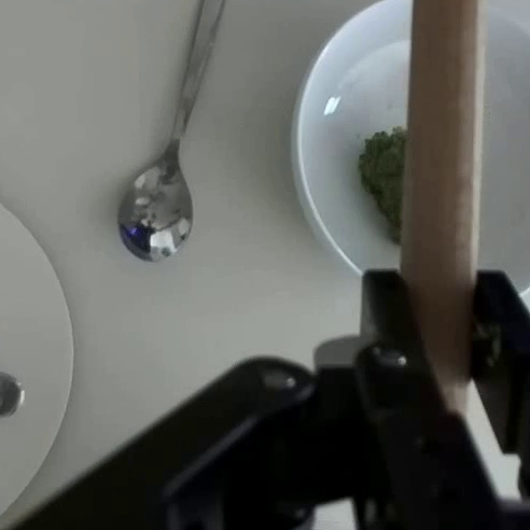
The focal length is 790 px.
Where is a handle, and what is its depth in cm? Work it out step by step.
Pixel: (443, 77)
Edges: (408, 128), (480, 131)
Size in pixels = √((480 - 408)² + (131 - 128)²) = 72 px
True size ≈ 1.4 cm
Depth = focal length × true size / size in pixels = 790 × 1.4 / 72 = 15.4 cm
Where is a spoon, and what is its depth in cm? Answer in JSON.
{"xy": [156, 206], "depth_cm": 41.8}
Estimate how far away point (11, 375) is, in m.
0.396
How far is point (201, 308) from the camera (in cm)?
43.8
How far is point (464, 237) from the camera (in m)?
0.159
